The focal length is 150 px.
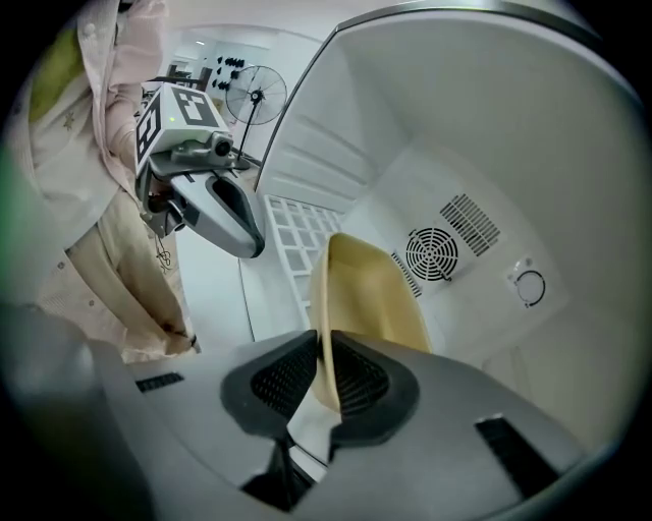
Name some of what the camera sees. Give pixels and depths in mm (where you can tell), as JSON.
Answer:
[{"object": "round fan vent", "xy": [435, 252], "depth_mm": 204}, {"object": "shallow yellow container", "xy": [372, 296]}]

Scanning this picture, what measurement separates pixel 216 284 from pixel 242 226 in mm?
269

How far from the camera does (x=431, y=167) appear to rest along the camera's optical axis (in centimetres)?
20.1

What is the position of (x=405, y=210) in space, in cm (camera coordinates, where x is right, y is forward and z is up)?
(13.7, 24.3, 8.3)

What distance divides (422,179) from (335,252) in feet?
0.65

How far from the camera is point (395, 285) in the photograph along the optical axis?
169 millimetres

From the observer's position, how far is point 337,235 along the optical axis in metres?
0.16

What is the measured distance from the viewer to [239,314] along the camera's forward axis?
30.4 cm

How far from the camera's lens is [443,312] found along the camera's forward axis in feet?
0.64

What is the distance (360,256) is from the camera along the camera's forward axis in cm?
17.8

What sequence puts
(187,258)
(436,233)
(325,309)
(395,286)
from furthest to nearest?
(187,258)
(436,233)
(395,286)
(325,309)

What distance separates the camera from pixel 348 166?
23.2 centimetres

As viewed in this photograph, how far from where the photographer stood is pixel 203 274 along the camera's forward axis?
1.003ft

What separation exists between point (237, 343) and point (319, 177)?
35.4 centimetres

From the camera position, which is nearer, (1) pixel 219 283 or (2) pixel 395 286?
(2) pixel 395 286

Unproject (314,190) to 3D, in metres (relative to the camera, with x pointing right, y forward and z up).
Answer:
(-0.022, 0.249, 0.115)

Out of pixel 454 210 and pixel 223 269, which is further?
pixel 223 269

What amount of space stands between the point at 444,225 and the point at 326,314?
0.706 ft
